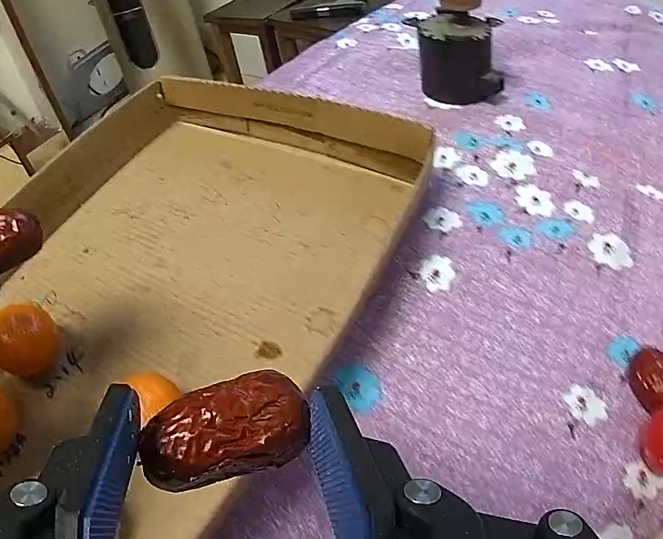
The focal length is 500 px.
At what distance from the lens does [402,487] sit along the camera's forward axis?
8.0 cm

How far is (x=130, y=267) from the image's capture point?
254 millimetres

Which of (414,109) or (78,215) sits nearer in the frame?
(78,215)

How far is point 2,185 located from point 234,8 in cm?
97.1

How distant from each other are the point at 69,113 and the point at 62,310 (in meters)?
2.025

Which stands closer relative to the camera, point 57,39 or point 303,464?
point 303,464

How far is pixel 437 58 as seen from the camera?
13.11 inches

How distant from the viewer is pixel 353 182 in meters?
0.292

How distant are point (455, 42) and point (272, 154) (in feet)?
0.504

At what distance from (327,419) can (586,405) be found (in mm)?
142

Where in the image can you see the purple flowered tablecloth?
[574, 214]

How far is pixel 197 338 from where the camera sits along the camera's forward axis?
0.224 meters

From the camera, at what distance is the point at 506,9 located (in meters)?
0.481

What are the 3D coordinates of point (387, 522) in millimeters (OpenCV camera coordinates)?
(11, 40, 72)

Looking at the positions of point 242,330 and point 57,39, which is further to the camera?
point 57,39

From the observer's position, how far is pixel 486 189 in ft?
0.935

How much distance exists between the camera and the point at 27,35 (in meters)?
1.527

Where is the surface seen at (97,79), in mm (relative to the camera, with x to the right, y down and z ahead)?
(-996, -853, 1916)
